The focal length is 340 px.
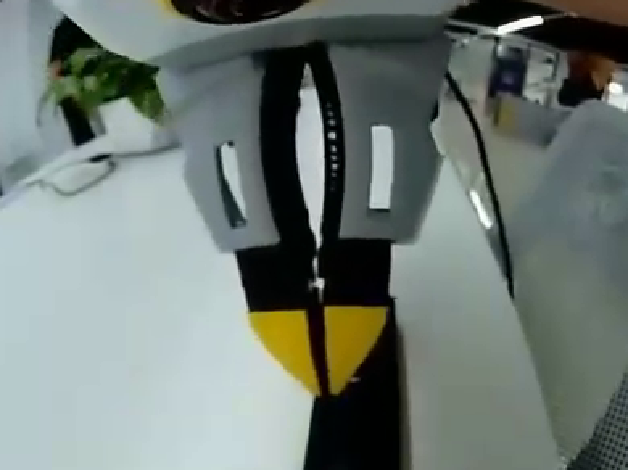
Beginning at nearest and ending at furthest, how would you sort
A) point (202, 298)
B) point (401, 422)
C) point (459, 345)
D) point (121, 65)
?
point (401, 422) < point (459, 345) < point (202, 298) < point (121, 65)

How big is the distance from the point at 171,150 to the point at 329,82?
60.3cm

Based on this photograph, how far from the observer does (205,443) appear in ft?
0.461

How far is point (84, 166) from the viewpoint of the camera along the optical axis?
2.212 feet

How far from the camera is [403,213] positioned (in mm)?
102

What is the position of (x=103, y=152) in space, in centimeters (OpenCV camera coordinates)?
(-54.3, -24.4, 75.1)

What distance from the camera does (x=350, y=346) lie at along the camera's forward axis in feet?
0.393

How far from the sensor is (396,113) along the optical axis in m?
0.090

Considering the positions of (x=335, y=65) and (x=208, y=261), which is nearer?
(x=335, y=65)

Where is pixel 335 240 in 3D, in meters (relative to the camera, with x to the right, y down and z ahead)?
(0.007, 0.002, 0.106)

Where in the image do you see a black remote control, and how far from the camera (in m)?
[359, 438], 0.126 m

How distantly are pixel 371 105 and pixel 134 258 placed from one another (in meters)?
0.278

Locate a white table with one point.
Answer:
(61, 385)

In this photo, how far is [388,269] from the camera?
10.8 cm

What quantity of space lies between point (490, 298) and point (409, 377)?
0.096 meters

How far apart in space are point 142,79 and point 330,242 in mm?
672

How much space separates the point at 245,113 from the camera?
94mm

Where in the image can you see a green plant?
(102,73)

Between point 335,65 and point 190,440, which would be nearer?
point 335,65

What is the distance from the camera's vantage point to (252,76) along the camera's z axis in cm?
9.0
